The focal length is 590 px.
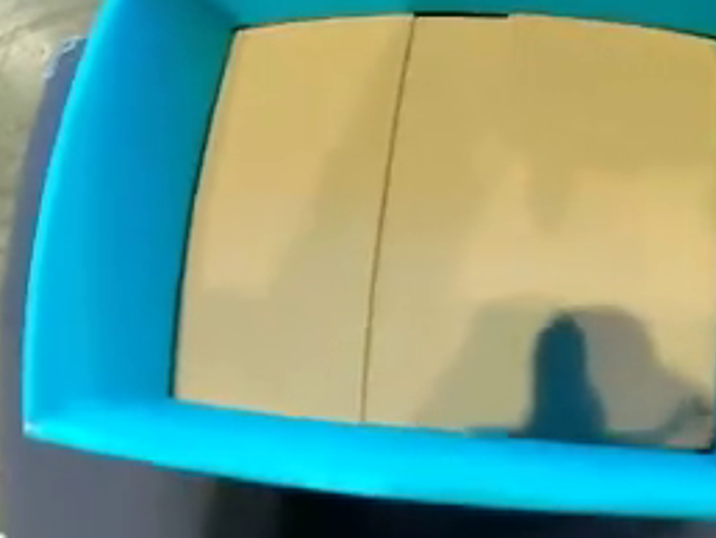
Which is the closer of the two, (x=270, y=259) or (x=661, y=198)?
(x=661, y=198)

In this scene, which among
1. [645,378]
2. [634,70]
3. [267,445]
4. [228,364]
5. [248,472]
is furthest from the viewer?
[228,364]

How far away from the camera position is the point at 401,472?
21.4cm

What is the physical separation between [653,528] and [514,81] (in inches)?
11.58

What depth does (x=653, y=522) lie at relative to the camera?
28.7 centimetres

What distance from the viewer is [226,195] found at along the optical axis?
410 millimetres

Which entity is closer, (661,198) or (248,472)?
(248,472)

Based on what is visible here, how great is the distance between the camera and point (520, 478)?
0.690ft

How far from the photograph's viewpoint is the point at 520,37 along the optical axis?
364mm

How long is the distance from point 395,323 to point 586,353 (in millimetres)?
116

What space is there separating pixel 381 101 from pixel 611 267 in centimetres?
18.6

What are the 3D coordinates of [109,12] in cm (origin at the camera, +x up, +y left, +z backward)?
(15.8, 16.1, -31.2)

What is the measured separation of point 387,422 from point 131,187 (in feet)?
0.72

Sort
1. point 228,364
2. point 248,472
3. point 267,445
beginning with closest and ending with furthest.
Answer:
point 248,472, point 267,445, point 228,364

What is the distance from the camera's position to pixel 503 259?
1.118 ft

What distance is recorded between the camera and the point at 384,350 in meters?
0.35

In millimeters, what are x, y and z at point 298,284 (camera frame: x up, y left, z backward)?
(-9, 39, -380)

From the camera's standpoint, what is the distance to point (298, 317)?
0.38 meters

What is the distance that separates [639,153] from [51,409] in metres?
0.37

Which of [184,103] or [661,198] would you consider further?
[184,103]

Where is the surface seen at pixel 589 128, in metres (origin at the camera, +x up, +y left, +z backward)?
(0.091, -0.137, -0.339)

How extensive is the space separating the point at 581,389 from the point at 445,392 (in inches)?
3.15

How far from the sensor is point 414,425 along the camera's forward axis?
0.34 metres
